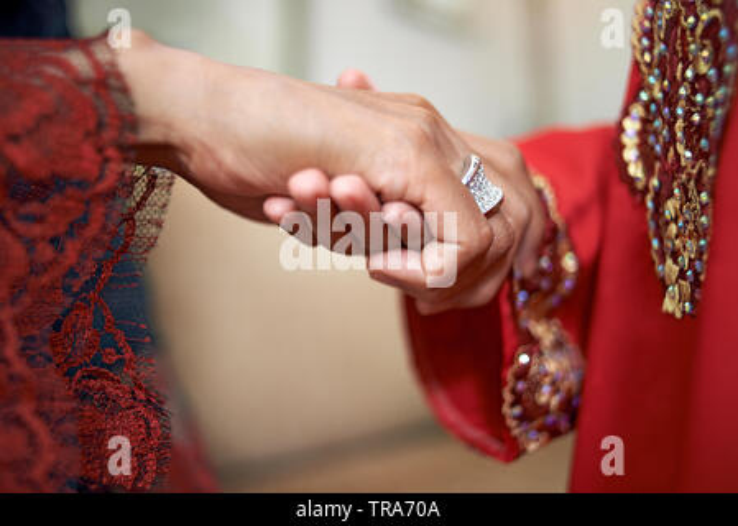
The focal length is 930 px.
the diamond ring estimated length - 1.0 inches
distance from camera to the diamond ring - 16.4 inches
